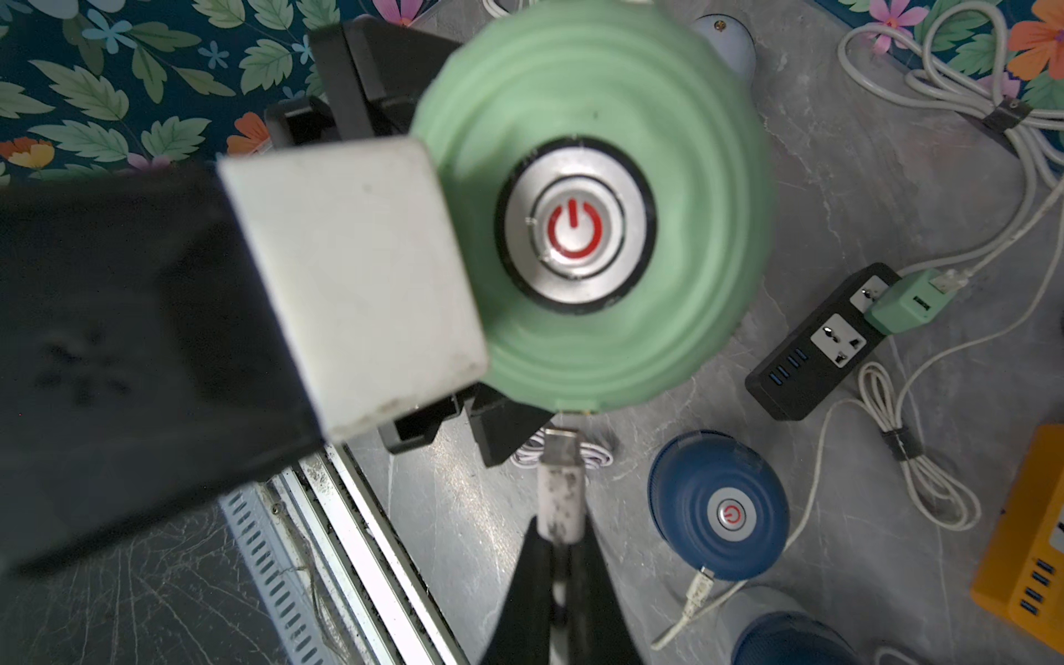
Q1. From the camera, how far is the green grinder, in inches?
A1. 2.6 inches

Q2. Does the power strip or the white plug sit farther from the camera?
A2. the power strip

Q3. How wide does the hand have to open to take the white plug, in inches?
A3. 0.4 inches

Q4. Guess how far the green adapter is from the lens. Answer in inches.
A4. 11.3 inches

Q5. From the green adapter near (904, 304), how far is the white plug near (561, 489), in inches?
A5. 13.6 inches

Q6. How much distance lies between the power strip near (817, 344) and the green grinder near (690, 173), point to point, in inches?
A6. 13.4 inches

